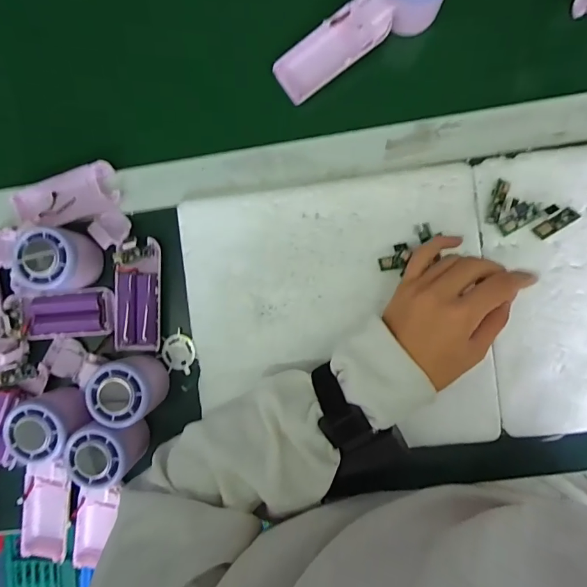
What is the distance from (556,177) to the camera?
362mm

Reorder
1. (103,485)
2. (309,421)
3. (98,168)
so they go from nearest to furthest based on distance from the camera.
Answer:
1. (309,421)
2. (103,485)
3. (98,168)

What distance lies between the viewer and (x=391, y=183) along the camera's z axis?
374 millimetres

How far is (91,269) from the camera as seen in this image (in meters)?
0.387

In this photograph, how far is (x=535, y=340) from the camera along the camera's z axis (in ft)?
1.204

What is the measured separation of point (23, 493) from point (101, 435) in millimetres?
112

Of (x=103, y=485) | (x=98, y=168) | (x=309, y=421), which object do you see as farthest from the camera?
(x=98, y=168)

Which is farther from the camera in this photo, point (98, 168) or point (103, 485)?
point (98, 168)

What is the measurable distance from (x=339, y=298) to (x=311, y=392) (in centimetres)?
9.5

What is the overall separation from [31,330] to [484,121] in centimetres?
46.7

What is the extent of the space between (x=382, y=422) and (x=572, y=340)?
0.634 ft

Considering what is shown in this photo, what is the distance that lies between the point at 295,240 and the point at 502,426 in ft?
0.832

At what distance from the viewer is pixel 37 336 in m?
0.395

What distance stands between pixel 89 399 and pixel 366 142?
335mm

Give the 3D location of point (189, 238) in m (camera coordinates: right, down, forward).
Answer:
(-0.098, -0.052, 0.386)

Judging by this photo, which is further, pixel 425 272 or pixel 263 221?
pixel 263 221

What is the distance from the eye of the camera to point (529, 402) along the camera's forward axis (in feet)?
1.207

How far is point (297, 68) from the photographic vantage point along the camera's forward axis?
37.8cm

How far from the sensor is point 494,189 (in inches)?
14.17

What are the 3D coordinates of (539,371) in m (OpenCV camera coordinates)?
(0.219, 0.069, 0.366)

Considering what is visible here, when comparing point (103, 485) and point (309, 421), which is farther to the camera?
point (103, 485)

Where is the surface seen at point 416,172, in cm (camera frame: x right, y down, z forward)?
(11.3, -11.1, 37.6)

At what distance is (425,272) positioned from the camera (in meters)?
0.323
